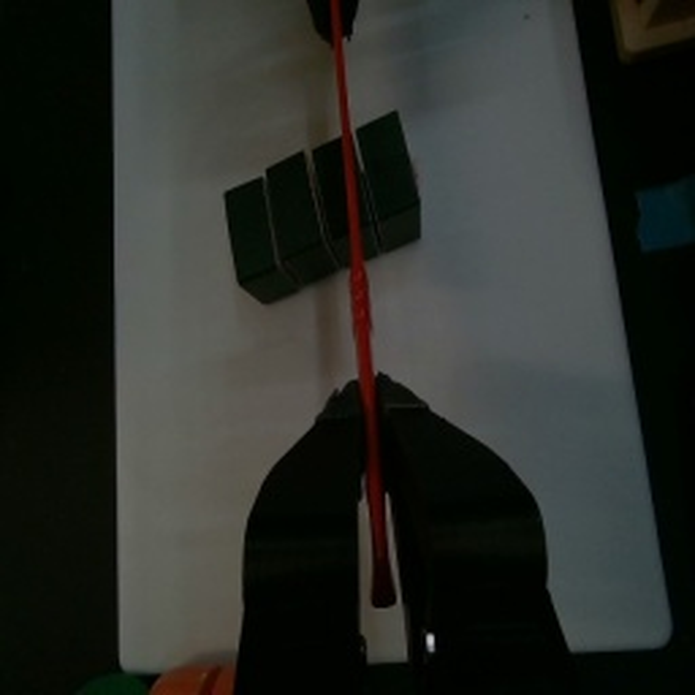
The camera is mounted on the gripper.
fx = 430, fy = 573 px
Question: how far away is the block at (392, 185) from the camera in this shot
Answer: The block at (392, 185) sits about 7.2 in away.

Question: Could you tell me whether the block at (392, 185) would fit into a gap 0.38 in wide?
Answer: No.

